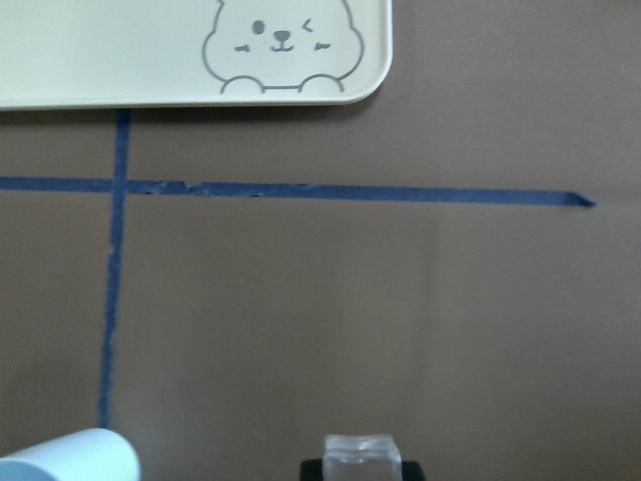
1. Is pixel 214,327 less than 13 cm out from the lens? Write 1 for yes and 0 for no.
0
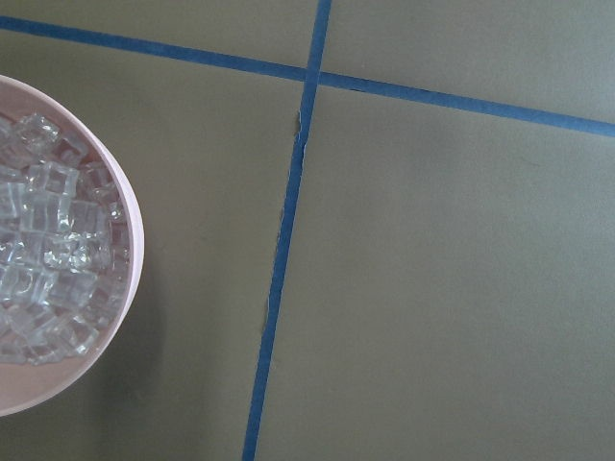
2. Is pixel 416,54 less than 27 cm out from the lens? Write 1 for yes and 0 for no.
0
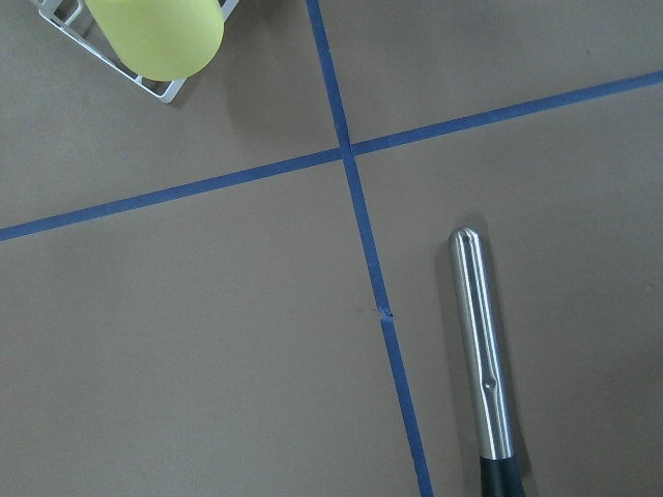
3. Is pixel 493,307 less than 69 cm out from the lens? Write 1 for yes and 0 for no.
1
